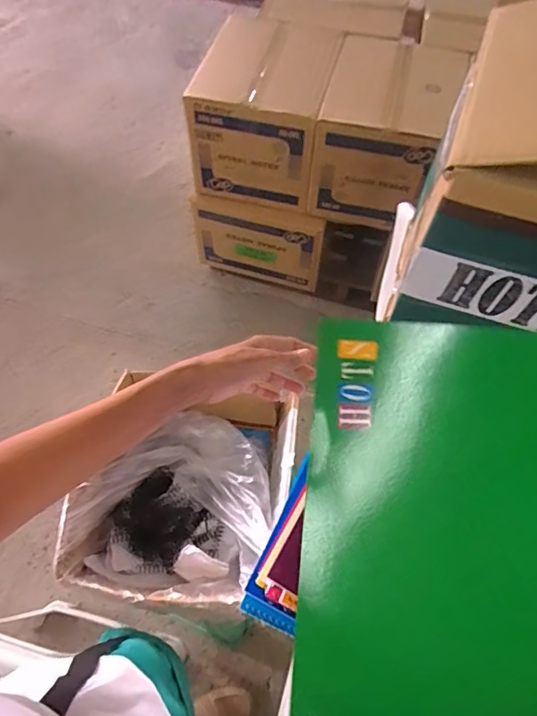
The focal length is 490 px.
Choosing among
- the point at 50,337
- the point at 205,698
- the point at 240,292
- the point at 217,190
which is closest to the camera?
the point at 205,698

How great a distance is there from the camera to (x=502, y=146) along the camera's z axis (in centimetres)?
35.8

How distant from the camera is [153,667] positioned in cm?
53.7

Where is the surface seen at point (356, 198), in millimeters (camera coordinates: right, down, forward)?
(213, -387, 1180)

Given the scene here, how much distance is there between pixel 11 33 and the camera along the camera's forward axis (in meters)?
1.91

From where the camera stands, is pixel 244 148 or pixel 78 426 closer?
pixel 78 426

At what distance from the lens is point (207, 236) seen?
4.634ft

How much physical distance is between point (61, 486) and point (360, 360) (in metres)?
0.29

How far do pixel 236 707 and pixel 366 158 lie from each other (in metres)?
1.23

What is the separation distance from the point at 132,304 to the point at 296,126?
0.79m

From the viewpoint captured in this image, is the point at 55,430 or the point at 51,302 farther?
the point at 51,302

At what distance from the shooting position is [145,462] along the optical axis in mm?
682

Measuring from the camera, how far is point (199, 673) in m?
1.10

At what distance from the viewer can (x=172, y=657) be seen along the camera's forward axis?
0.58m

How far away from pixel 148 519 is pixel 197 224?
906 millimetres

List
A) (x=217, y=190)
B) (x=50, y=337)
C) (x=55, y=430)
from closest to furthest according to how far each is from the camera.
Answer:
(x=55, y=430) → (x=217, y=190) → (x=50, y=337)

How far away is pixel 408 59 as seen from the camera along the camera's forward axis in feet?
3.79

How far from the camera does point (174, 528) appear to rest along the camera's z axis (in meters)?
0.69

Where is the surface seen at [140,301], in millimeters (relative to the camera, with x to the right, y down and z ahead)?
(-418, -183, 1581)

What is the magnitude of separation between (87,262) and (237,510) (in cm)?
132.1

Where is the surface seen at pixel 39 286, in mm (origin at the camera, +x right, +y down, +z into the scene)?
(-766, -239, 1628)

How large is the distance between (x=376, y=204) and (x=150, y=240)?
2.809ft

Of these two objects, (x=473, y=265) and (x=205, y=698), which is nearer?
(x=473, y=265)
